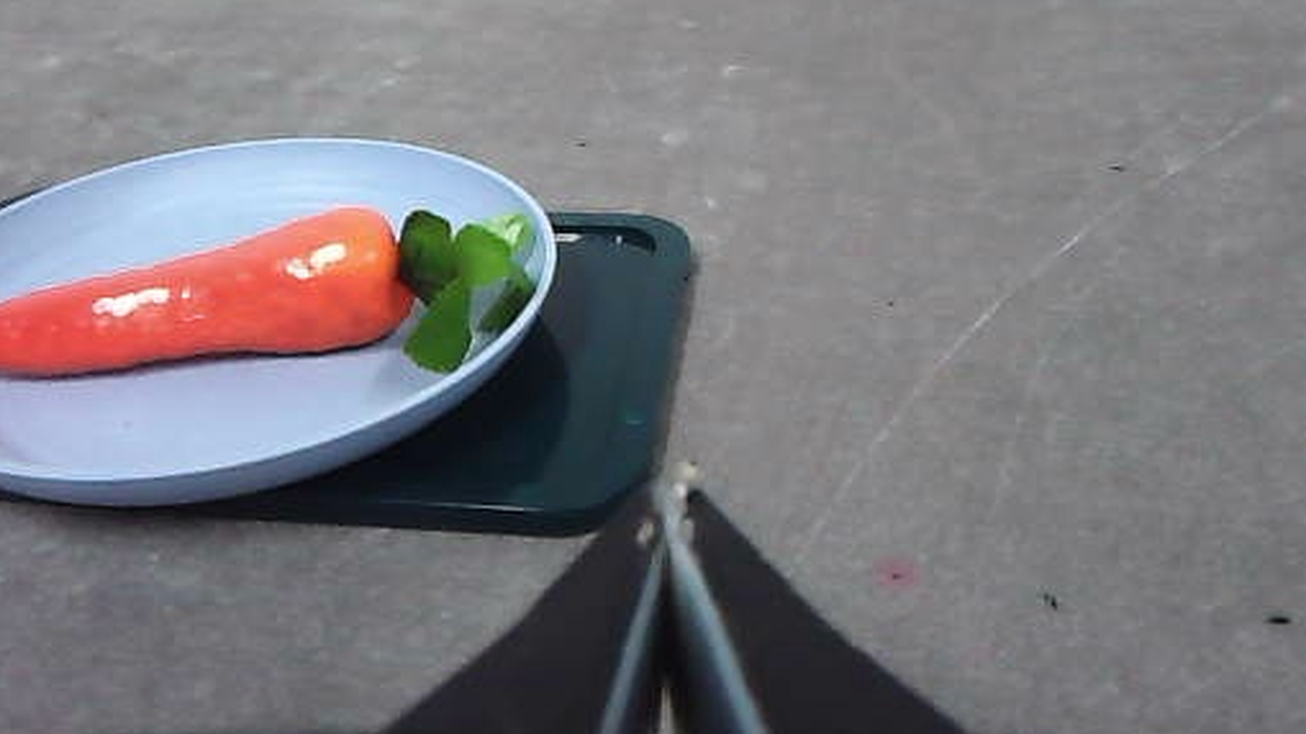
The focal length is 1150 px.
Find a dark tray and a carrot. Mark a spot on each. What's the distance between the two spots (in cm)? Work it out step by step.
Dark tray: at (547, 450), depth ≈ 31.9 cm
Carrot: at (306, 286), depth ≈ 33.4 cm
Difference across the image ≈ 8.4 cm
Depth difference = 33.4 - 31.9 = 1.5 cm
Total distance = sqrt(difference across the image^2 + depth difference^2) = sqrt(8.4^2 + 1.5^2) = 8.5 cm
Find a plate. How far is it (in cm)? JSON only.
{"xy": [211, 427], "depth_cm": 32.5}
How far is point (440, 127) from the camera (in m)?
0.512
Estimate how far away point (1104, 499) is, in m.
0.308
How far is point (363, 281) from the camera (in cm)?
33.6
